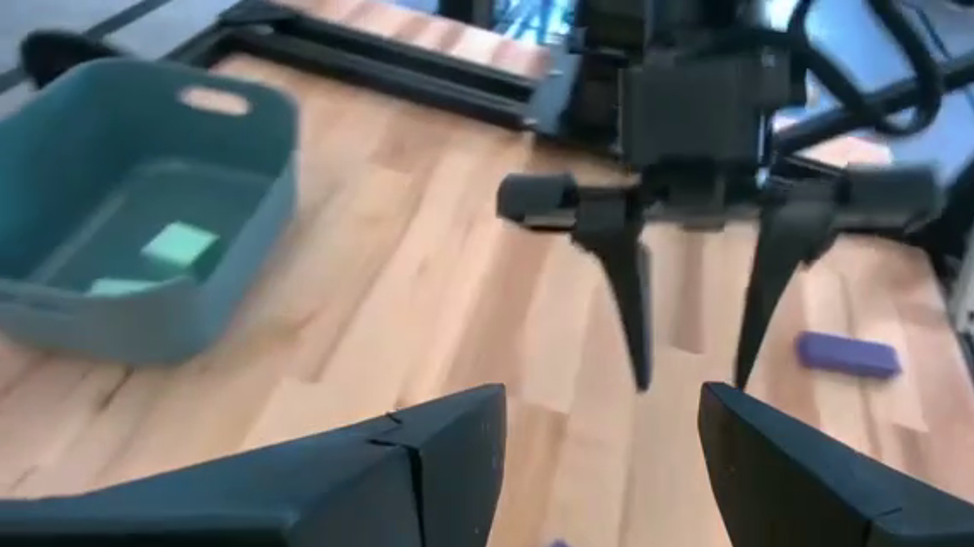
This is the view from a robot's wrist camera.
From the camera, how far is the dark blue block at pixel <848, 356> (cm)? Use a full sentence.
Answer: From where the picture was taken, the dark blue block at pixel <848, 356> is about 42.3 cm away.
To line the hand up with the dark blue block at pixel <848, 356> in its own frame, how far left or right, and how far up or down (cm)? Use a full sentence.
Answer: Aligning the claw with the dark blue block at pixel <848, 356> in gripper coordinates takes 21.6 cm to the right and 12.0 cm down.
